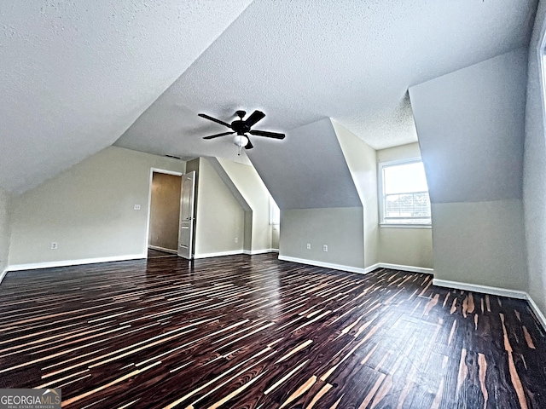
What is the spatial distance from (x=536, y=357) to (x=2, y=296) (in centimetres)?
520

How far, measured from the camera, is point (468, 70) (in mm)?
2463

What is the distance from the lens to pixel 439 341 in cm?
192

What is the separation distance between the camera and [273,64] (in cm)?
239

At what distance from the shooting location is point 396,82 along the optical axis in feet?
8.79

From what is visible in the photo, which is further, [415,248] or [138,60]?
[415,248]

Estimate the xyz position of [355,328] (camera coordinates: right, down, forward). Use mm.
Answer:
(747, 1127, 2121)

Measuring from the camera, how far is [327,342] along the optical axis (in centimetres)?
187

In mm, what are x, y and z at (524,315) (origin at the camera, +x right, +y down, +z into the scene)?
(2666, 1182, 2480)

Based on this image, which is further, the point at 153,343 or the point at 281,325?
the point at 281,325

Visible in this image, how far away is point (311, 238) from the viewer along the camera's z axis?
5266mm

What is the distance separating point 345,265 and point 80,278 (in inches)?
180

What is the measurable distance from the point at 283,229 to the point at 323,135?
2731 mm

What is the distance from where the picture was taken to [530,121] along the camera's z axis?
7.61ft

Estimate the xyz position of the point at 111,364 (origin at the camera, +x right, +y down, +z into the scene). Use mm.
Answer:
(-1056, 1045, 1527)

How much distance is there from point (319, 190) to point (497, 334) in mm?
3284

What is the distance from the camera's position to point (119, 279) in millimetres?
3682

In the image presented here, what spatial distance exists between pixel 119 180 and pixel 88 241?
142 cm

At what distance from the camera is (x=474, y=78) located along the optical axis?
98.4 inches

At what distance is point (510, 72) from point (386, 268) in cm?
363

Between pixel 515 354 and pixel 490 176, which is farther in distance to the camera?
pixel 490 176

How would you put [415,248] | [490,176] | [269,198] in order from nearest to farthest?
[490,176] → [415,248] → [269,198]

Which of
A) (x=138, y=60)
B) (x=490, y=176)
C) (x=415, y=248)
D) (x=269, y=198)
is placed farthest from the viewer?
(x=269, y=198)
